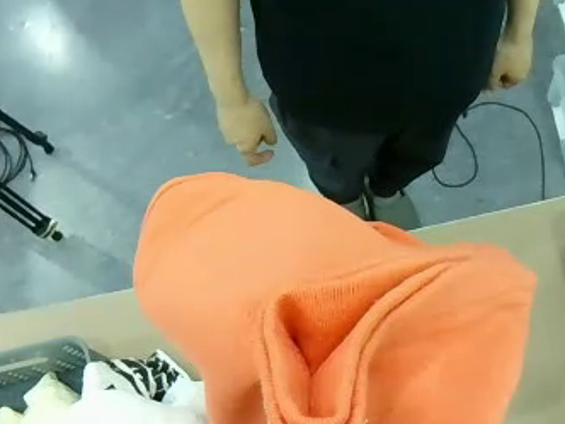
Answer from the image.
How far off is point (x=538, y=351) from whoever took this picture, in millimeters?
About 655 mm from the camera.
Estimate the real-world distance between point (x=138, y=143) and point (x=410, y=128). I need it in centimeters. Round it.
~108 cm
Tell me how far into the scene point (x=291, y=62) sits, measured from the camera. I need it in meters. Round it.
That's 0.77 m.
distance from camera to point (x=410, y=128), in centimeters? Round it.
94 cm.
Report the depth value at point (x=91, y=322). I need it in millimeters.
It's 736 mm away.
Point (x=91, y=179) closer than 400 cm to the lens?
Yes
